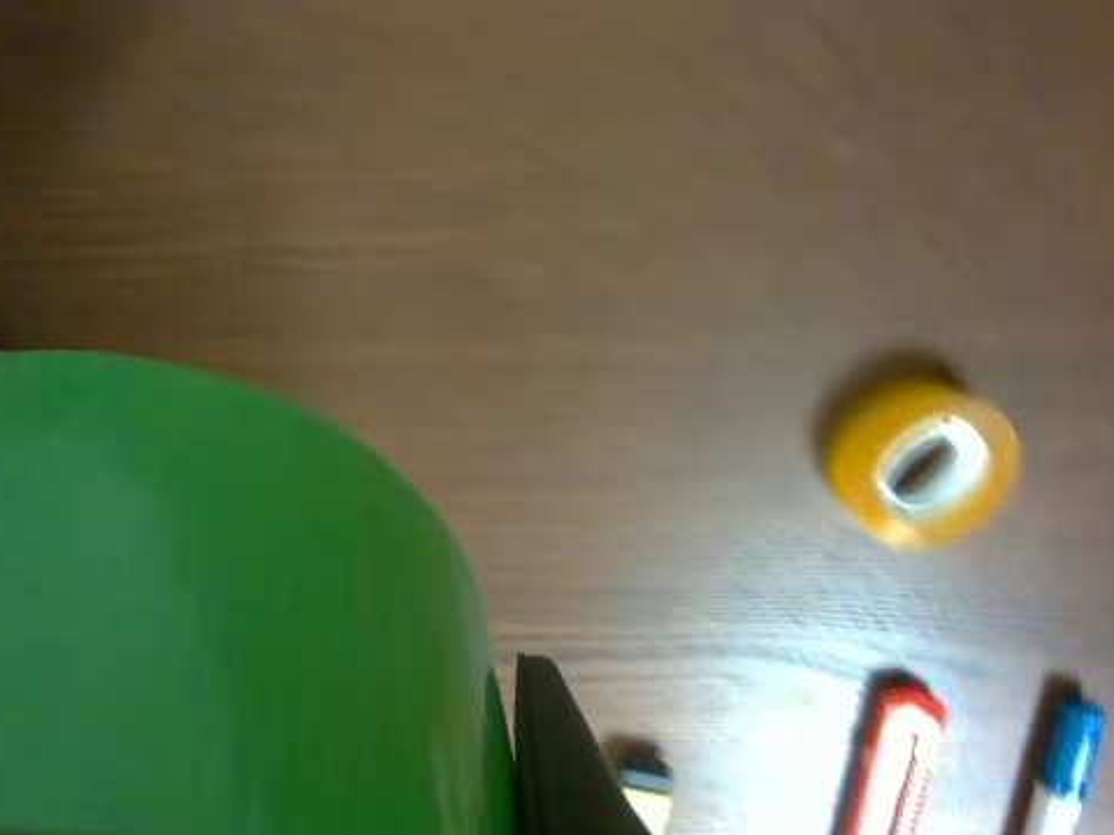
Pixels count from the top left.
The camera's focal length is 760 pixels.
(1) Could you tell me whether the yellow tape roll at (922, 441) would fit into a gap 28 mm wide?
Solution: No.
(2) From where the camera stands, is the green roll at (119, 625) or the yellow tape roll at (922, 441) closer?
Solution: The green roll.
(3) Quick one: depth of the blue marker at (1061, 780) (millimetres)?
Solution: 292 mm.
